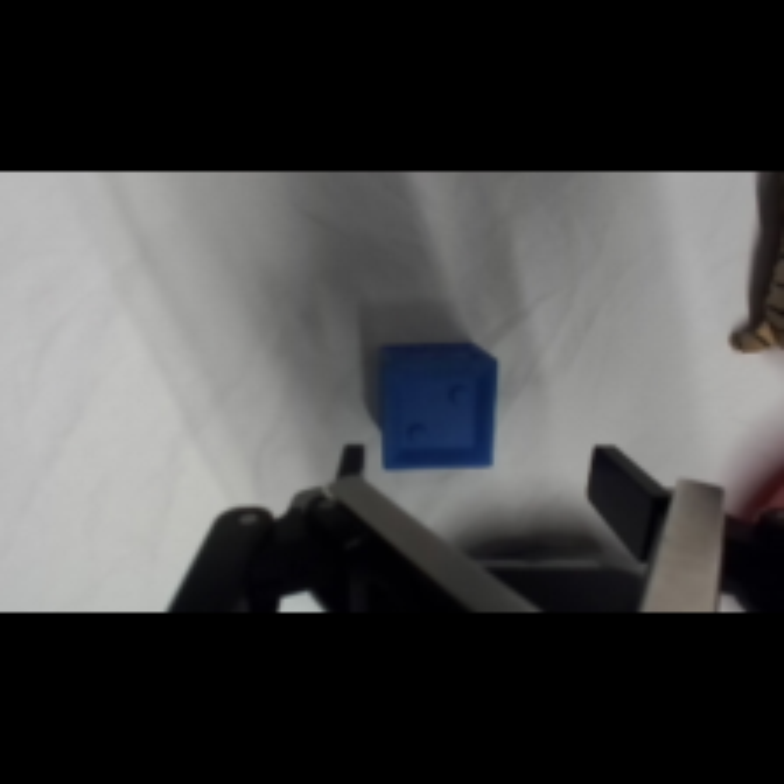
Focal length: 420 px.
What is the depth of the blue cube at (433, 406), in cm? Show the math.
Real size ≈ 5.6 cm
Opposite edges: (383, 406), (495, 406)
Apparent size = 495 - 383 = 112 px
Depth = focal length × real size / apparent size = 420 × 5.6 / 112 = 21.0 cm
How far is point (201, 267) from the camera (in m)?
0.23
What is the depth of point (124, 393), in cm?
24.4
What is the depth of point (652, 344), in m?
0.25
